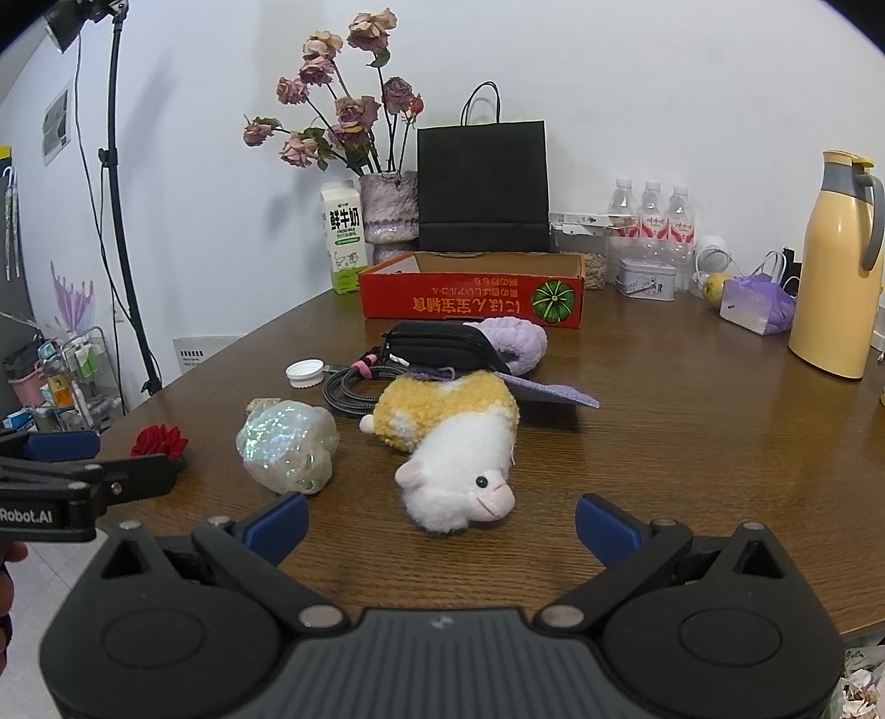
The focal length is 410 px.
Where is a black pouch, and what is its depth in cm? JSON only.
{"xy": [425, 343], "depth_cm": 26.6}
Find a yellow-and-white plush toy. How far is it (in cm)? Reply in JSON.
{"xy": [456, 428], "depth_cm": 23.8}
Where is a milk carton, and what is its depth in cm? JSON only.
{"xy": [342, 210], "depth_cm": 72.7}
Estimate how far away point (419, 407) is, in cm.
27.1
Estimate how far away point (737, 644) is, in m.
0.040
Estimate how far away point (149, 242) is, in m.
1.050
